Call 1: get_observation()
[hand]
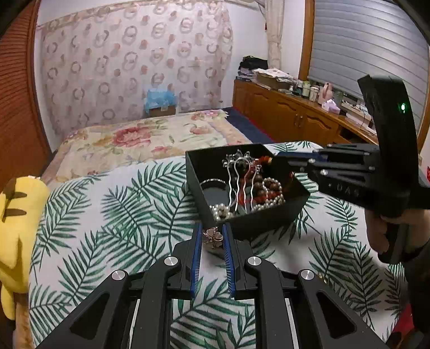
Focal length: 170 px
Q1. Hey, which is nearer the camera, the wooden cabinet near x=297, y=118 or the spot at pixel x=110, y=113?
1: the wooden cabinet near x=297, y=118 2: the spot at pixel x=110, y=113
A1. 1: the wooden cabinet near x=297, y=118

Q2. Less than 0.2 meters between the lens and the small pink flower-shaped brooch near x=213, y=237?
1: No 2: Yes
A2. 2: Yes

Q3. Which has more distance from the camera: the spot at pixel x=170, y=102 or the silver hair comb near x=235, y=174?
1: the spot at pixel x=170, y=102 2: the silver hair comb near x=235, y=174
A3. 1: the spot at pixel x=170, y=102

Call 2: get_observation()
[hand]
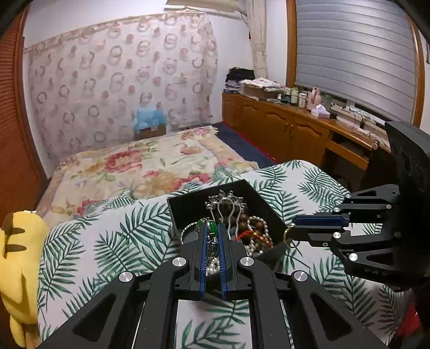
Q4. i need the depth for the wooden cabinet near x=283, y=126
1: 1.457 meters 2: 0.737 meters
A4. 1: 1.457 meters

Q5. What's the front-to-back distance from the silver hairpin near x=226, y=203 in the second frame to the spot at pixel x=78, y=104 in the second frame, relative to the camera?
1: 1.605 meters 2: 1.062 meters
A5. 2: 1.062 meters

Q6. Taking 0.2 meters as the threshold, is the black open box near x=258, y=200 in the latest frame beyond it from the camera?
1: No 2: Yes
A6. 2: Yes

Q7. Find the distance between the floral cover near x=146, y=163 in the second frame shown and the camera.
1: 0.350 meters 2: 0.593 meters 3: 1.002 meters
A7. 3: 1.002 meters

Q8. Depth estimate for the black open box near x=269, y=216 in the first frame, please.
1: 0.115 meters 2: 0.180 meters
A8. 2: 0.180 meters

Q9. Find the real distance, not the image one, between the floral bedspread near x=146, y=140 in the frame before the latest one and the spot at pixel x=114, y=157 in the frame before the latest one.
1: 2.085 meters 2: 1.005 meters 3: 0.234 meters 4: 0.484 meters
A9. 3: 0.234 meters

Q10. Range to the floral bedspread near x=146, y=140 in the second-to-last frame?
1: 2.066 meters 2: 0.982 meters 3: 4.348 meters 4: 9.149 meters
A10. 2: 0.982 meters

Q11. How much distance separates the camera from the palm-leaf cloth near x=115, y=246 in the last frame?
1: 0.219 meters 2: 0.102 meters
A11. 1: 0.219 meters

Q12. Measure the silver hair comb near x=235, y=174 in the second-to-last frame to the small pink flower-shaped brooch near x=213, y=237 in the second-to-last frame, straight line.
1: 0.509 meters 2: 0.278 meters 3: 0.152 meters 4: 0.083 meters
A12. 3: 0.152 meters

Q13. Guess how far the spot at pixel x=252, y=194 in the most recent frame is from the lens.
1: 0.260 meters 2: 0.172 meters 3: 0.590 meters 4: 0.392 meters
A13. 1: 0.260 meters

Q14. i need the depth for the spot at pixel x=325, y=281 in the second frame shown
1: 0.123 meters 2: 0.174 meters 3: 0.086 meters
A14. 2: 0.174 meters

